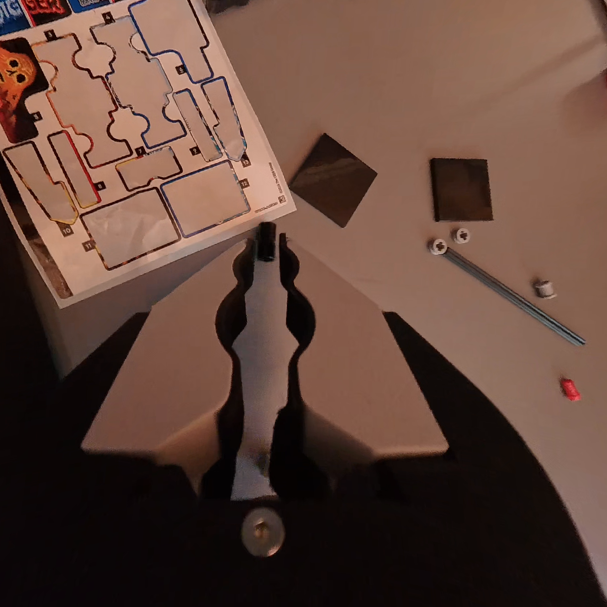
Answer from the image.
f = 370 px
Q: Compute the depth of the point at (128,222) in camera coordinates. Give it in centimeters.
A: 14.1
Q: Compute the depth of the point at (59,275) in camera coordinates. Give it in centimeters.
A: 13.4
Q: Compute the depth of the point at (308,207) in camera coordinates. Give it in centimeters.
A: 16.8
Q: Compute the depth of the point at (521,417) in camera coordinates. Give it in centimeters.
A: 20.5
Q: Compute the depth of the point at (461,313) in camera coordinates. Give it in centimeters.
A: 19.4
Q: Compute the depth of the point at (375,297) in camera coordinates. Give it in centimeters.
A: 17.9
